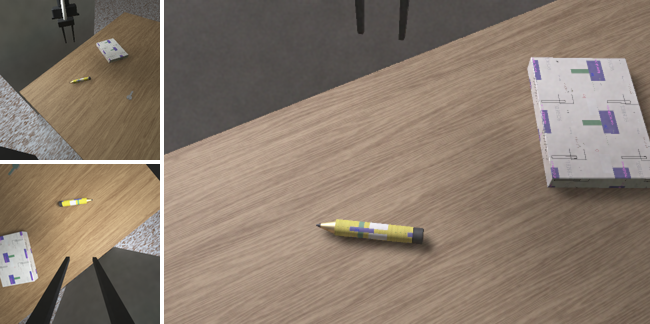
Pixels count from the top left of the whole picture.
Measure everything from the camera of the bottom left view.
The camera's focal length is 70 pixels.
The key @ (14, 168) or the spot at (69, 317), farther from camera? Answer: spot at (69, 317)
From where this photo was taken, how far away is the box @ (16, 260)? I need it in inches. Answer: 8.8
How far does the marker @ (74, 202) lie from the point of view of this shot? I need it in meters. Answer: 0.210
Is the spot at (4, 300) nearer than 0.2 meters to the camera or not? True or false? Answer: False
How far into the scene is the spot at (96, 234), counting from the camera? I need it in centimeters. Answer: 22.7
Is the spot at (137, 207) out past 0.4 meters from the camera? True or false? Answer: False
